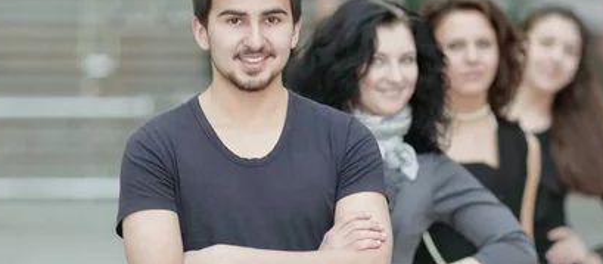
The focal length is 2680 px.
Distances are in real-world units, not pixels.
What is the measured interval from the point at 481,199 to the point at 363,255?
47.9 inches

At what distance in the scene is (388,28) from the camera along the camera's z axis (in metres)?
5.36

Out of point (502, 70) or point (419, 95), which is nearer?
point (419, 95)

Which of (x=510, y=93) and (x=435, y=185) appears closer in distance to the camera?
(x=435, y=185)

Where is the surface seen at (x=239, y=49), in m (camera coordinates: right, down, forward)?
(-0.10, -0.13, 4.26)

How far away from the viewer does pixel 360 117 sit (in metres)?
5.38

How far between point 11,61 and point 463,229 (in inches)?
798

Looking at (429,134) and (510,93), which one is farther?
(510,93)

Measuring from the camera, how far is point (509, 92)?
22.1ft

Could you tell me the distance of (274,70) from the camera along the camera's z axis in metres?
4.28

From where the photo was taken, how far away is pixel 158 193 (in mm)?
4164

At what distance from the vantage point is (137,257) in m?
4.22

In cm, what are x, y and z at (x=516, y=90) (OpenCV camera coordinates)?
(55, -10, 679)

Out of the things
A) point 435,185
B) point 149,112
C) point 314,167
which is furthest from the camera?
point 149,112

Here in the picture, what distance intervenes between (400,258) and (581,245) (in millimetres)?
1817

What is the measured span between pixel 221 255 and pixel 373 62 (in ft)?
4.09

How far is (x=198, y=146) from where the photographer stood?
4.18m

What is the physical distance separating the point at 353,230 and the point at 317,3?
724 inches

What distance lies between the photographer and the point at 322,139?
167 inches

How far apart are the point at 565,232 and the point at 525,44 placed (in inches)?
21.4

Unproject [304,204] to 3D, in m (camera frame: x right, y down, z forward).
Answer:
(0.00, 0.11, 4.16)

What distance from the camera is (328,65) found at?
541 cm

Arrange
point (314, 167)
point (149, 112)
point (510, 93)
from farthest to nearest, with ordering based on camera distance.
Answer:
point (149, 112) > point (510, 93) > point (314, 167)
